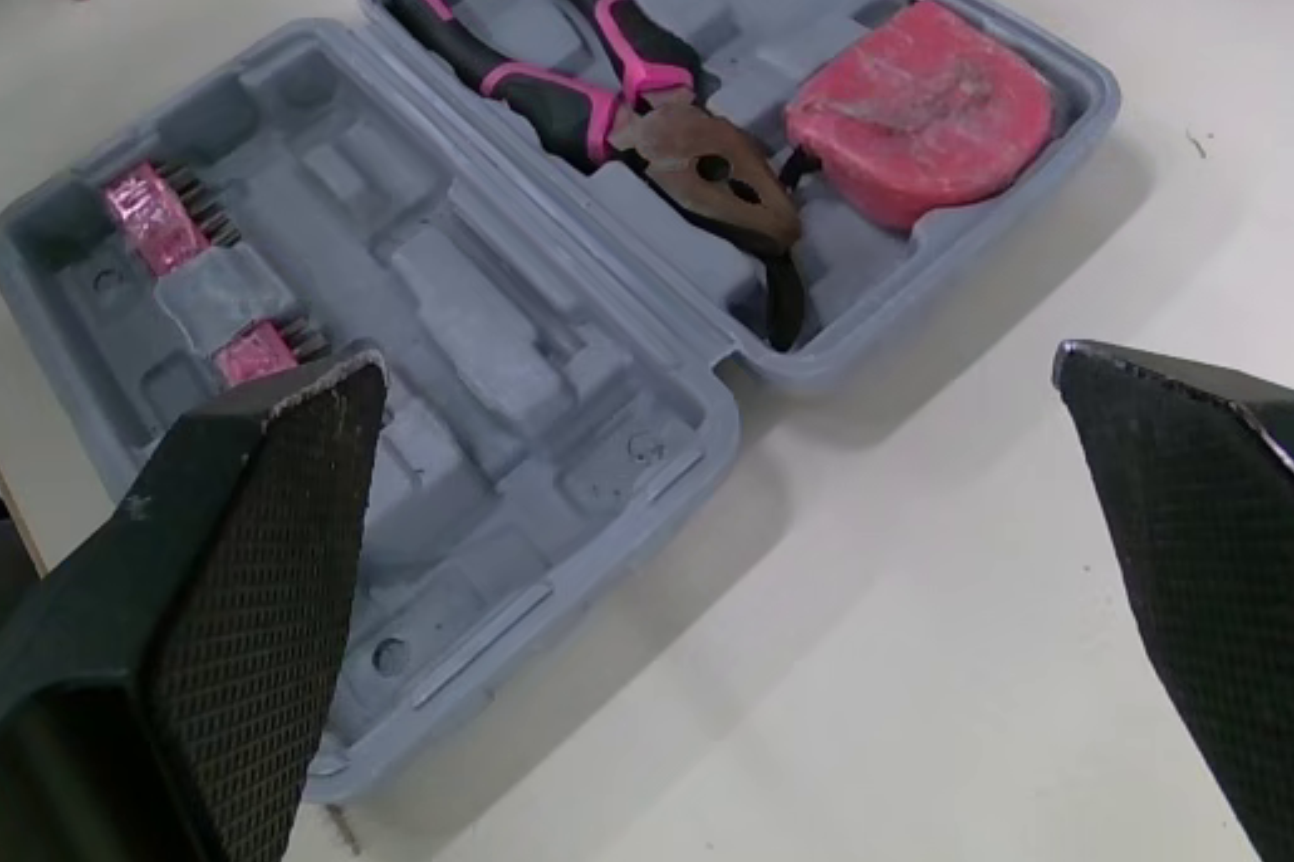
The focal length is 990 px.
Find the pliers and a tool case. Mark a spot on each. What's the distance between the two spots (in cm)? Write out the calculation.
Pliers: at (702, 162), depth ≈ 25.5 cm
Tool case: at (551, 317), depth ≈ 24.8 cm
Offset in the image plane ≈ 5.5 cm
Depth offset = 25.5 - 24.8 = 0.7 cm
Total distance = sqrt(offset in the image plane^2 + depth offset^2) = sqrt(5.5^2 + 0.7^2) = 5.5 cm
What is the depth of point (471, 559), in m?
0.21
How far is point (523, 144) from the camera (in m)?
0.27
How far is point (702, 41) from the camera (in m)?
0.28
